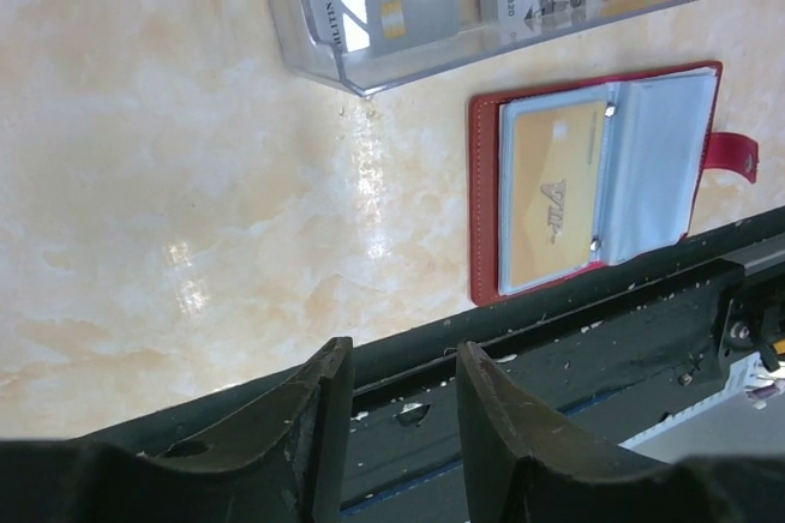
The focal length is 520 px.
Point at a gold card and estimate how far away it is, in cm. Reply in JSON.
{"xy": [556, 134], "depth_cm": 24.1}
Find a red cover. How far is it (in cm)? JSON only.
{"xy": [730, 149], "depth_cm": 29.0}
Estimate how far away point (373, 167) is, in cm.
21.8
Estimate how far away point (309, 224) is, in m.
0.216
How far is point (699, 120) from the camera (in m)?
0.278
